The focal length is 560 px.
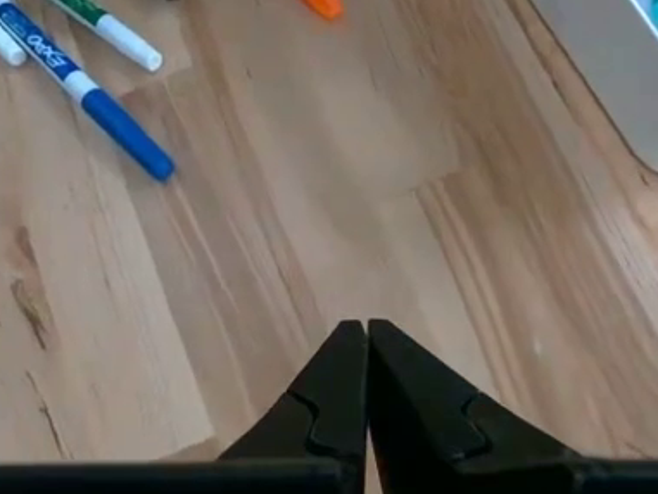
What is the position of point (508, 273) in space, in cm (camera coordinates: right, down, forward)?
(6.8, 1.0, 21.3)

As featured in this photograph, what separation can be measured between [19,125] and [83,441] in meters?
0.133

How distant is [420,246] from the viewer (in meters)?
0.216

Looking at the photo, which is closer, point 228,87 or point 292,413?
point 292,413

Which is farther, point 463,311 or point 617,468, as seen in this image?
point 463,311

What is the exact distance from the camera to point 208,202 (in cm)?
22.3

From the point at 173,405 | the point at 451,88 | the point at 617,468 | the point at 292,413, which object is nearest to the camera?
the point at 617,468

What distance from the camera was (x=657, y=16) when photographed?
0.718ft

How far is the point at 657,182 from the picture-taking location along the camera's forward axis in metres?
0.218

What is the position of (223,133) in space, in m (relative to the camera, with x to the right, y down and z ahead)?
(-0.043, -0.046, 0.228)

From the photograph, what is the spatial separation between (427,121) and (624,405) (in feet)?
0.421

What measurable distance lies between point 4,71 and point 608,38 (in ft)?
0.797

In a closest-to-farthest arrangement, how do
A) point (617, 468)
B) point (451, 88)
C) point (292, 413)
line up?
point (617, 468), point (292, 413), point (451, 88)

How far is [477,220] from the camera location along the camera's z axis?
218 millimetres

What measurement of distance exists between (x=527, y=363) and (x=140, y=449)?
0.478 feet

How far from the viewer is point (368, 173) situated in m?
0.223

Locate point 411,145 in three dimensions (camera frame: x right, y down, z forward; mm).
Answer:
(33, -40, 225)

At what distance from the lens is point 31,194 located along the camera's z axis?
0.226 meters

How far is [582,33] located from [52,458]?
0.837 feet

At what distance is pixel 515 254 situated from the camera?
0.214m

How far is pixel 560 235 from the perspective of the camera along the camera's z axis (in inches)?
8.48

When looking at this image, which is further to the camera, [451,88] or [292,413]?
[451,88]

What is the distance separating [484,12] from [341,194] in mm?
99
